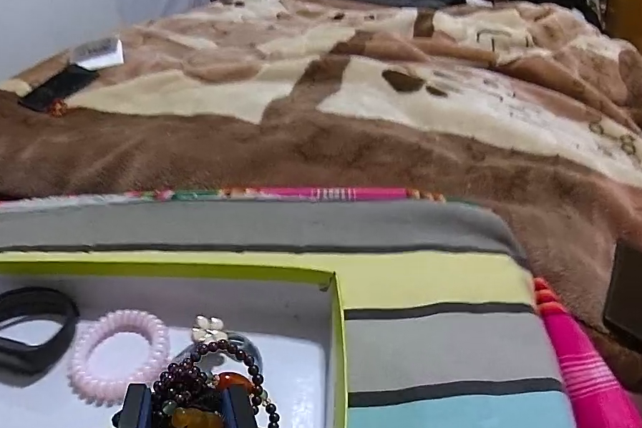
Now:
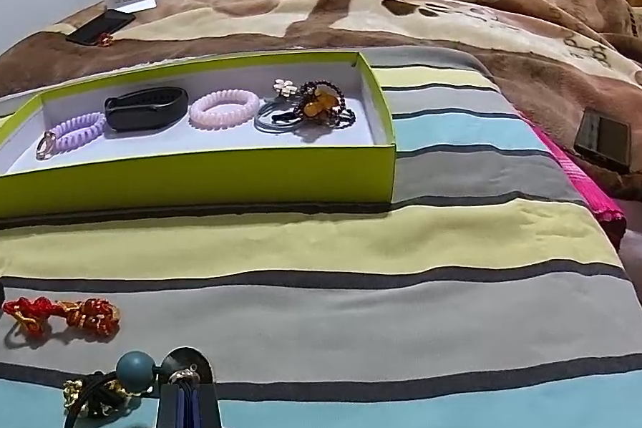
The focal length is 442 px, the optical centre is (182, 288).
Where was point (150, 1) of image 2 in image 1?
[118, 56]
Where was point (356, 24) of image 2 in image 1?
[349, 105]
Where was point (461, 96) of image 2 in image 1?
[480, 335]
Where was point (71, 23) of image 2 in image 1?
[27, 80]
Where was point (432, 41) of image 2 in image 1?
[440, 137]
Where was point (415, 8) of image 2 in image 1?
[421, 85]
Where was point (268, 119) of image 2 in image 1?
hidden
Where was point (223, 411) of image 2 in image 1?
out of view
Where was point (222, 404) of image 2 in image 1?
out of view
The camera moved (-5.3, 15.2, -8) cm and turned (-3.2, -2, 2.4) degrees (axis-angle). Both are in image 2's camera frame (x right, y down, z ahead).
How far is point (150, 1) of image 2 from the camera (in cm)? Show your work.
In image 1: (118, 56)
Lens distortion: too large to triangulate
Depth ≈ 88.7 cm
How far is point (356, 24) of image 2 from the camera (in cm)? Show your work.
In image 1: (349, 105)
Lens distortion: too large to triangulate
Depth ≈ 61.6 cm
